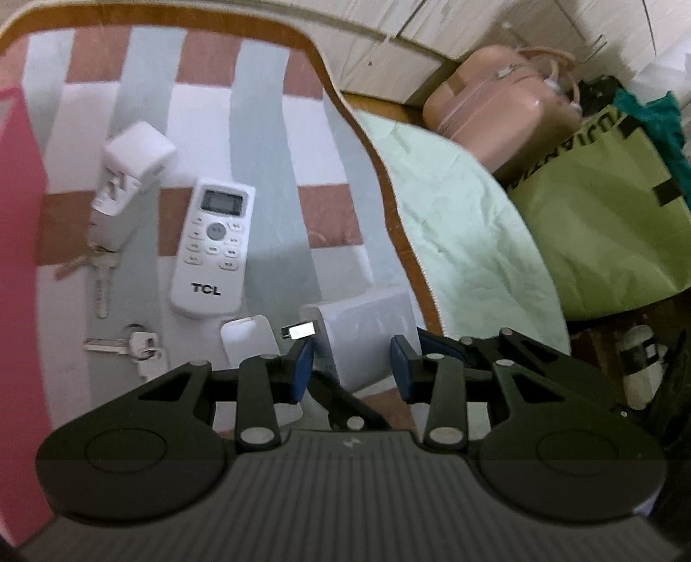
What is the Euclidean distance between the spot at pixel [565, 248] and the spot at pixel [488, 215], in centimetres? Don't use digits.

twelve centimetres

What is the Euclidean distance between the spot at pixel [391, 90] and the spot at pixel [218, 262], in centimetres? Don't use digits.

forty-two centimetres

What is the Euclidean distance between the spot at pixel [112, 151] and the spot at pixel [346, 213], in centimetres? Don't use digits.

twenty-four centimetres

